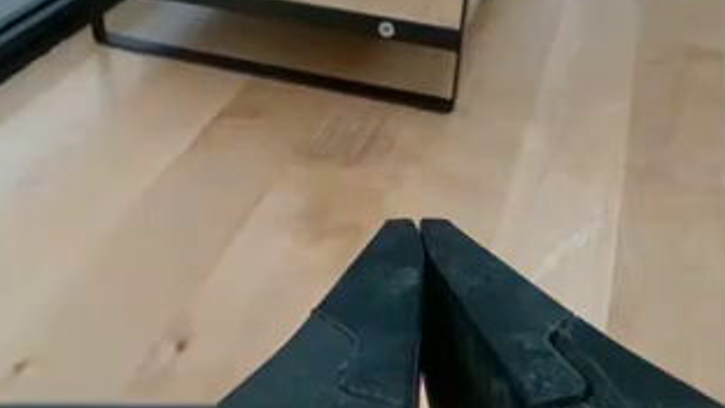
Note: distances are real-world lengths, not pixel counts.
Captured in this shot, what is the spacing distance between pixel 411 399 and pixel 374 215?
233 mm

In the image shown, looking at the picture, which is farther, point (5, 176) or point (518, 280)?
point (5, 176)

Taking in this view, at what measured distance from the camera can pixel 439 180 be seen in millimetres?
317

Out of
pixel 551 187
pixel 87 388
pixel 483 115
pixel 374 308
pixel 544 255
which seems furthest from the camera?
pixel 483 115

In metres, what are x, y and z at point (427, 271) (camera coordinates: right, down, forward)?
(0.008, 0.008, 0.089)

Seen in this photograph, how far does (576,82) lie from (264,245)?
0.654 ft

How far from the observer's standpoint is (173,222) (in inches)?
11.46

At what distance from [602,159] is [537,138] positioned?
0.030m

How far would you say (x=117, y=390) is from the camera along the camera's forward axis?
8.90 inches

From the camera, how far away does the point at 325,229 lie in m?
0.289

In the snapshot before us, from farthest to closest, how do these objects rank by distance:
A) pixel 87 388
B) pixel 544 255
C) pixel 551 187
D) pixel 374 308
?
pixel 551 187 > pixel 544 255 > pixel 87 388 > pixel 374 308

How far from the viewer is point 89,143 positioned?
33.2cm

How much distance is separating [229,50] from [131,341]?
0.662 feet

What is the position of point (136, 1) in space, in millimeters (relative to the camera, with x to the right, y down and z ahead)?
(-123, -111, 401)

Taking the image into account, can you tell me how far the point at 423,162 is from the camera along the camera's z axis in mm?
328

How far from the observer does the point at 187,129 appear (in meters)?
0.343

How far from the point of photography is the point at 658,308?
0.868 feet

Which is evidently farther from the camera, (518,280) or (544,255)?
(544,255)

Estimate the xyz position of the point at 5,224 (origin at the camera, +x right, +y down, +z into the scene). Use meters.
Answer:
(-0.136, 0.008, 0.287)

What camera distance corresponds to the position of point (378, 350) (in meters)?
0.069

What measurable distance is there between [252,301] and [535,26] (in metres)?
0.268

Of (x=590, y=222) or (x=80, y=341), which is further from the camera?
(x=590, y=222)
